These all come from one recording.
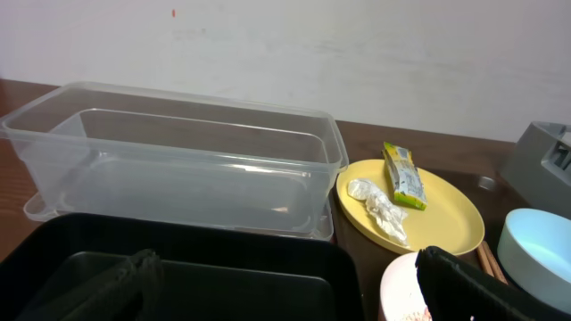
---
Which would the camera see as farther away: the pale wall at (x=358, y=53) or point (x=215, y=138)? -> pale wall at (x=358, y=53)
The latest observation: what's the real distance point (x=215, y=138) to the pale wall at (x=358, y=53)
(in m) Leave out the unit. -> 0.329
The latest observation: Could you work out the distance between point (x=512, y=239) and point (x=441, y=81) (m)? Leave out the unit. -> 0.379
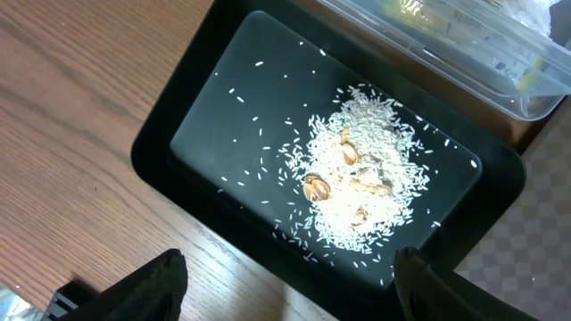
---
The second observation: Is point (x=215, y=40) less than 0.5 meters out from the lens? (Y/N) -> Y
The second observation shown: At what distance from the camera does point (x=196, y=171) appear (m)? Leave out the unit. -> 0.282
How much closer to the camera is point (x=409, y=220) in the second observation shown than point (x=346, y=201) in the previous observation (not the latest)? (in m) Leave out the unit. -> 0.113
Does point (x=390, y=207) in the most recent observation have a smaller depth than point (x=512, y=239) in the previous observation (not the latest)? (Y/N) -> Y
